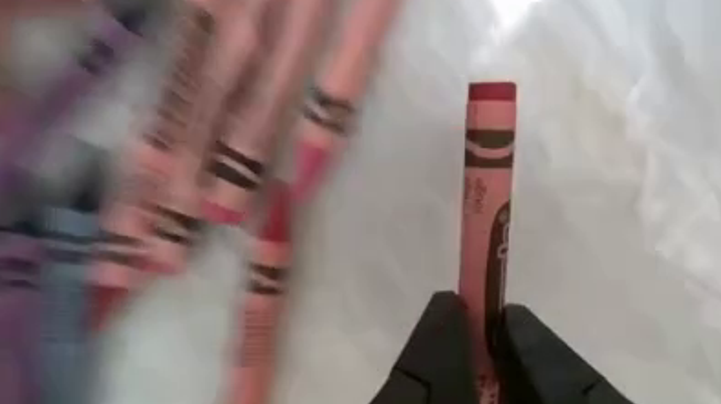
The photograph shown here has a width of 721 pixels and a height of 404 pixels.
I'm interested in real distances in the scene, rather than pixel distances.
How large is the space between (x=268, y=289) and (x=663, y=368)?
0.296ft

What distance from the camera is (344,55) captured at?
0.403ft

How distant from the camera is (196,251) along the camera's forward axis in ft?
0.441

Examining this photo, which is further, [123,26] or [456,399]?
[123,26]

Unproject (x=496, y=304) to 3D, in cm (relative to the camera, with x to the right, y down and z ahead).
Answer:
(2.3, 1.7, 9.8)

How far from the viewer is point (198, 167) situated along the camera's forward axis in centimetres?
12.6

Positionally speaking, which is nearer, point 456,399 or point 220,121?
point 456,399

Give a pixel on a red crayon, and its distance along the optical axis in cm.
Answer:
[489, 174], 9.5 cm

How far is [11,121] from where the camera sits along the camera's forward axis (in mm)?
129

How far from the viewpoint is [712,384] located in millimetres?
126

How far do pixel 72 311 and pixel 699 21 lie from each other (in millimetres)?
146

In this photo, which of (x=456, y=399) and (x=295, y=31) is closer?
(x=456, y=399)

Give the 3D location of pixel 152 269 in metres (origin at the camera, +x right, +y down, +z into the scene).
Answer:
(-0.043, 0.014, 0.130)

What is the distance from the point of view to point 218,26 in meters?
0.123

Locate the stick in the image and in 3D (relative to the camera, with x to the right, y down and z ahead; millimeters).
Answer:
(485, 291), at (21, 15, 97)

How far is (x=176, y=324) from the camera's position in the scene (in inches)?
5.38

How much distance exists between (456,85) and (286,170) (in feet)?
0.133

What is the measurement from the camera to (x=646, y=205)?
0.405ft
